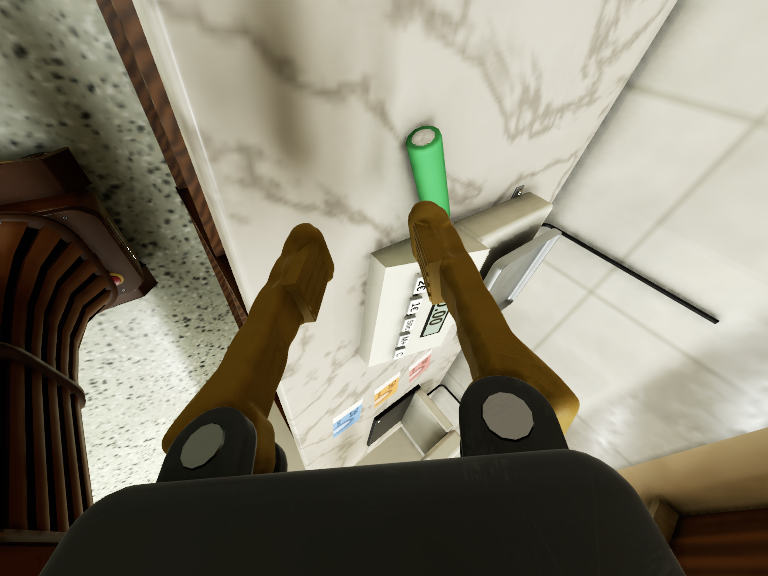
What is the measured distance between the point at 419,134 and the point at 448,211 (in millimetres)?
83

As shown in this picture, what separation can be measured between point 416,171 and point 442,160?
0.070 feet

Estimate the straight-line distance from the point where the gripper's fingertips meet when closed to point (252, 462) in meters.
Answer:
0.096

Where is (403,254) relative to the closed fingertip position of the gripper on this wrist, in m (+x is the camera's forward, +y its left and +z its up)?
(0.152, -0.027, 0.012)

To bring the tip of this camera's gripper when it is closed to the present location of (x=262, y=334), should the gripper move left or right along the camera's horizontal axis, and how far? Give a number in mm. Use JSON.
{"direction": "left", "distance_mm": 31}

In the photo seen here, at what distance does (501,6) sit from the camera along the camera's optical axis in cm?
19.3

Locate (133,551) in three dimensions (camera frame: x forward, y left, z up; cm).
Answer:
(3.9, 3.5, -3.6)

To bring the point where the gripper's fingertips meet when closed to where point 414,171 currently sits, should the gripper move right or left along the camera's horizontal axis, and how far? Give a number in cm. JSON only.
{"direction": "right", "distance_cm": 3.2}

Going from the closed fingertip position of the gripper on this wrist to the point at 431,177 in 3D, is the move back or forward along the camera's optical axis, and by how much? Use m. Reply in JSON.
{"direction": "forward", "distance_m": 0.091}

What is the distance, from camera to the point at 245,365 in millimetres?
80

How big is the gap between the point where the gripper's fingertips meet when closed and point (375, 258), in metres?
0.144

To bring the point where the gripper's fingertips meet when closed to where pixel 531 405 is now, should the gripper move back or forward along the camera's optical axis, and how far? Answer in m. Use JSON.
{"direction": "back", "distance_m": 0.079}

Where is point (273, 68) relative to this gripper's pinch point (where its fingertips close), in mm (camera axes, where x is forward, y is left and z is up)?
(3, 46, 85)

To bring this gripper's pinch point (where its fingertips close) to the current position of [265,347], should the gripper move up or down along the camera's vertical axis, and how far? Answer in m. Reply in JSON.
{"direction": "down", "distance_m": 0.040}

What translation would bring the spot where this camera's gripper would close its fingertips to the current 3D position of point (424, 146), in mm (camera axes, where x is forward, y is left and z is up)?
(69, -36, 80)

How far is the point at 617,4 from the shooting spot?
0.272 m

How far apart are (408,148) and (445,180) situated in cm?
4.8

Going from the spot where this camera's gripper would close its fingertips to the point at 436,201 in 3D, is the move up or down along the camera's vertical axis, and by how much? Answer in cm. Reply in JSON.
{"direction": "up", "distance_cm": 5.5}

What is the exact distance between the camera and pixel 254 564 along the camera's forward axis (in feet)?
0.117

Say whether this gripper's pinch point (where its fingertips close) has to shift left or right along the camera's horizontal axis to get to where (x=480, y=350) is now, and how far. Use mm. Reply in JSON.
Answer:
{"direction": "right", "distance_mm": 31}
